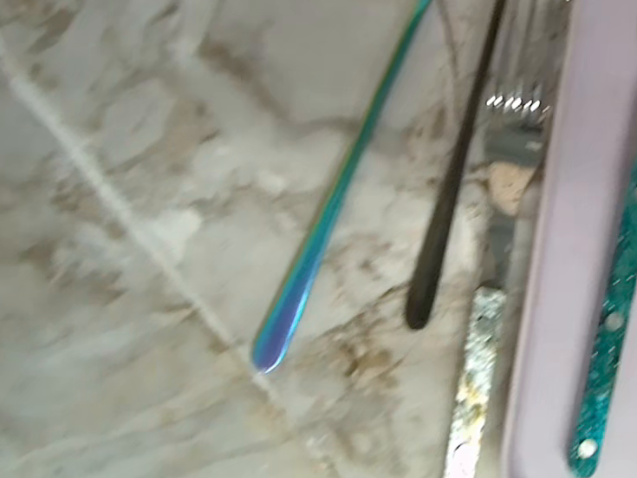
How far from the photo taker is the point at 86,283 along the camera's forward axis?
10.02 inches

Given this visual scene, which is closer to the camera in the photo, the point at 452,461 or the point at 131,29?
the point at 452,461

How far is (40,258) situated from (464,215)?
0.513 ft

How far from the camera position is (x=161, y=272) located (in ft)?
0.813

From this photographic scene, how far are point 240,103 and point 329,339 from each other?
9.0cm

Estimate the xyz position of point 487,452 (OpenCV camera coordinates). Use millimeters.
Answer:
(65, 78, 221)

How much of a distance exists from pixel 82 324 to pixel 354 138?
0.118 metres

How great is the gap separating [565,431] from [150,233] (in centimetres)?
17.2

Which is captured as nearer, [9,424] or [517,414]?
[517,414]

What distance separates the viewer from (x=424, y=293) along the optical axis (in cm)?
22.2

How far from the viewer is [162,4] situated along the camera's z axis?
24.4 cm

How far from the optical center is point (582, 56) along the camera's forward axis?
8.00 inches

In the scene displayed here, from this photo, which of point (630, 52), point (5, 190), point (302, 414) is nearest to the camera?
point (630, 52)

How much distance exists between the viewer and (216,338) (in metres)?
0.244

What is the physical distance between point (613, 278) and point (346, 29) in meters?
0.134

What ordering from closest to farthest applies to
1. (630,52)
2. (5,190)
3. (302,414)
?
1. (630,52)
2. (302,414)
3. (5,190)

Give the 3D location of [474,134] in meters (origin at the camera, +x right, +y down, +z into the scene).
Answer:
(0.059, -0.037, 0.217)

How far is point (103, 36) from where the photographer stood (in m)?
0.250

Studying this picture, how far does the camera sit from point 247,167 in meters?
0.239

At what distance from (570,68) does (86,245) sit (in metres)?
0.191

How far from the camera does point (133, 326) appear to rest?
251 millimetres

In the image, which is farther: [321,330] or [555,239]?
[321,330]

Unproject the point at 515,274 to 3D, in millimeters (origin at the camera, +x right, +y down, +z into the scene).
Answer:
(75, 13, 215)
